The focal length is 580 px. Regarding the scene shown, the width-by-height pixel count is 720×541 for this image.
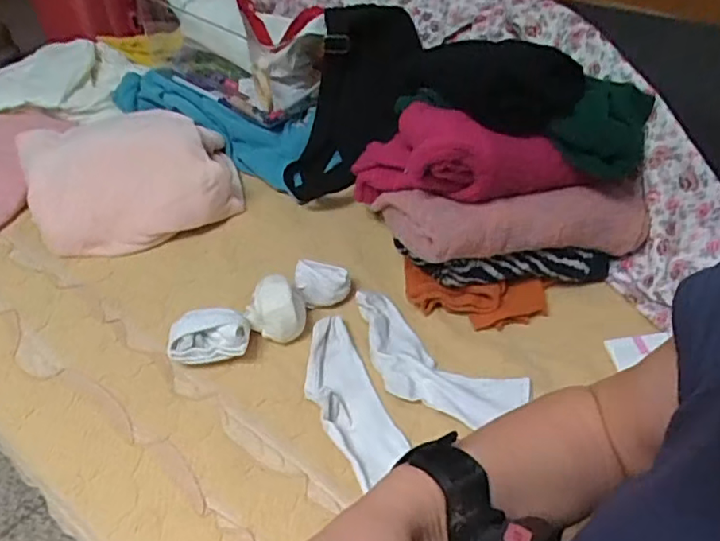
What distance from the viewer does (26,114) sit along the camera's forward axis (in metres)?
1.062

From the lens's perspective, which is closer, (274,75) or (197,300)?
(197,300)

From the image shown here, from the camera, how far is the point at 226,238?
0.875 m

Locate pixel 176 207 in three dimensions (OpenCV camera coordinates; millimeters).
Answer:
(-271, -93, 856)

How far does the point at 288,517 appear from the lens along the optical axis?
57.5 cm

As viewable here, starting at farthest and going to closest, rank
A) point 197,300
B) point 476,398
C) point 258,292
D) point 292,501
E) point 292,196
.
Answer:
point 292,196 > point 197,300 > point 258,292 > point 476,398 > point 292,501

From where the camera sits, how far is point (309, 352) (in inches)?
27.80

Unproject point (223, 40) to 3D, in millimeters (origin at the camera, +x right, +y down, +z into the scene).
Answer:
(-221, -373, 940)

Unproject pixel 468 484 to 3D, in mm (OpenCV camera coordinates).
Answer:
(59, 117, 317)

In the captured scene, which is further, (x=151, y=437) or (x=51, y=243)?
(x=51, y=243)

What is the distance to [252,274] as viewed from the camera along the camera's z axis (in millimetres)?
866

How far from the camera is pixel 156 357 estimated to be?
2.342 feet

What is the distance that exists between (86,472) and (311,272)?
0.344 metres

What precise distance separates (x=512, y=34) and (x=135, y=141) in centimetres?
57.5

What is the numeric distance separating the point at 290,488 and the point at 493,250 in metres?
0.352

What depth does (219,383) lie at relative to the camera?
0.688 metres

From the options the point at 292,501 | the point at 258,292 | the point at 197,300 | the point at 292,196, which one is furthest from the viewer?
the point at 292,196

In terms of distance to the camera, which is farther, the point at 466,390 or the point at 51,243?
the point at 51,243

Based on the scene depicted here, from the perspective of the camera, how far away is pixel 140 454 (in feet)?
2.045

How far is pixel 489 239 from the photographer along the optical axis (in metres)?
0.672

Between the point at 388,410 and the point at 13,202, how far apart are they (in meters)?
0.665

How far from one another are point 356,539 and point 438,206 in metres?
0.472

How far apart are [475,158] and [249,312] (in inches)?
13.21
